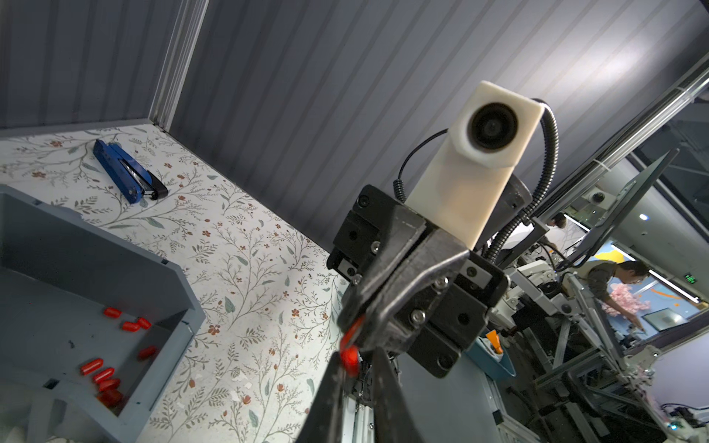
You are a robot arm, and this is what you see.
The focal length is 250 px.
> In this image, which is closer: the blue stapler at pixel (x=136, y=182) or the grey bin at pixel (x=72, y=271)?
The grey bin
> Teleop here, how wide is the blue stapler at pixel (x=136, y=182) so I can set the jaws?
Approximately 5.7 centimeters
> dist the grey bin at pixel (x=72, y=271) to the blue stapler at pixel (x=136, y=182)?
Approximately 22.6 centimeters
